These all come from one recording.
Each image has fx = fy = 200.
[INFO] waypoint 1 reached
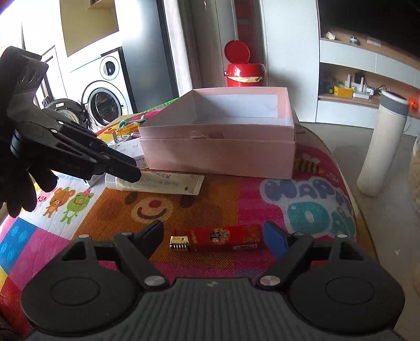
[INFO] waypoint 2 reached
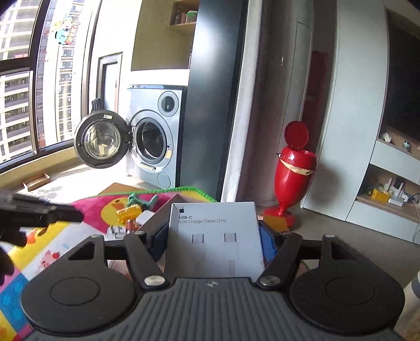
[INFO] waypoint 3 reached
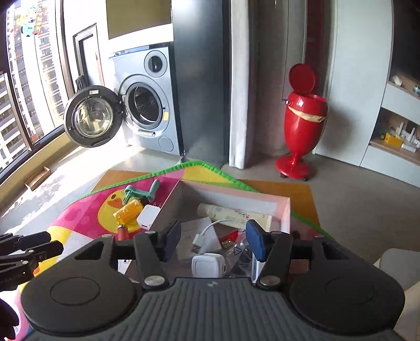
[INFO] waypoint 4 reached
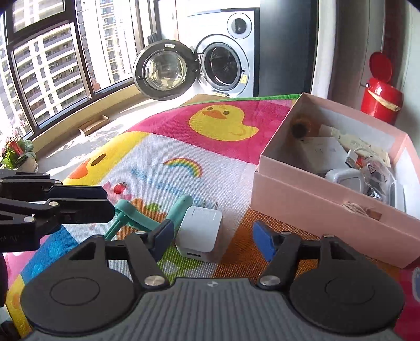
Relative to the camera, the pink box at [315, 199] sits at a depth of 15 cm.
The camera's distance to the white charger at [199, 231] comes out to 16 cm.
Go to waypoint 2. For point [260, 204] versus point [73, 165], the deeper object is point [73, 165].
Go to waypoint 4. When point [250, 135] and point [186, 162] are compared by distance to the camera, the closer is point [186, 162].
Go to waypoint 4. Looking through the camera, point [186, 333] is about 4 cm away.
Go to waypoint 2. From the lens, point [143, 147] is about 165 cm away.
